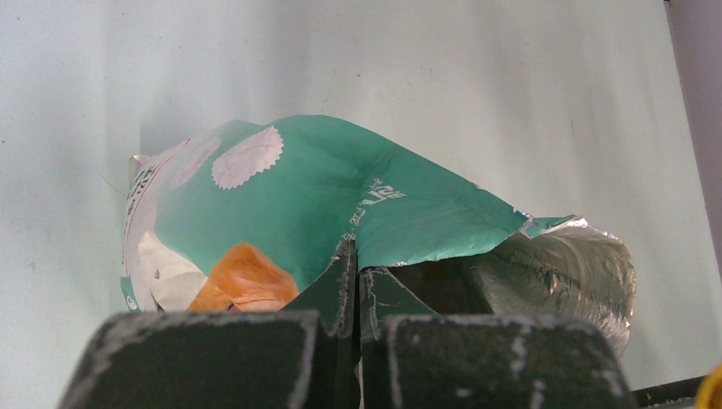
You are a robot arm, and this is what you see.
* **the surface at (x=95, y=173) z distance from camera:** 15 in.
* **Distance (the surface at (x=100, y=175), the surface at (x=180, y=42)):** 7 in.
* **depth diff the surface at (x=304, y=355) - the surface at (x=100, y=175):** -14 in.
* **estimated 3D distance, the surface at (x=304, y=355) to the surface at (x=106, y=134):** 18 in.
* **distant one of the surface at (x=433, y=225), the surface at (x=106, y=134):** The surface at (x=106, y=134).
